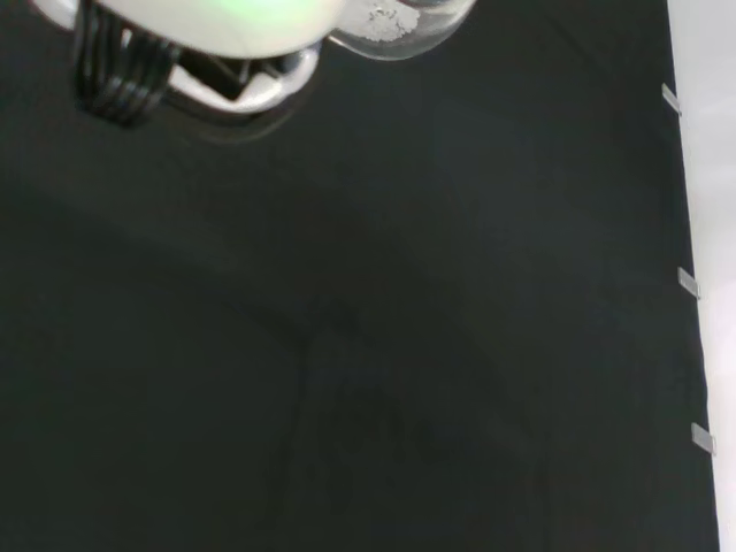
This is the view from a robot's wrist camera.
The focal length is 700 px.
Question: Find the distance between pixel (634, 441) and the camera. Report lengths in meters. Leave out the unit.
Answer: 0.587

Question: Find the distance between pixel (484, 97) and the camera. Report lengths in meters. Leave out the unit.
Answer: 0.572

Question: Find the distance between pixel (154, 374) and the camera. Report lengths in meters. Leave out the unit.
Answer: 0.313

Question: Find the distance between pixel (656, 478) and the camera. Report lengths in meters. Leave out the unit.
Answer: 0.597

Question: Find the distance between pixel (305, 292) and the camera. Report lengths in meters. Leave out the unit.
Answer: 0.386

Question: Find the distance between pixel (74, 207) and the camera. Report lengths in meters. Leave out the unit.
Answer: 0.308

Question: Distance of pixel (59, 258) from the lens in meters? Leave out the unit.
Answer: 0.297

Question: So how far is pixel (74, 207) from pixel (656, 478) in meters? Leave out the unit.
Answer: 0.509

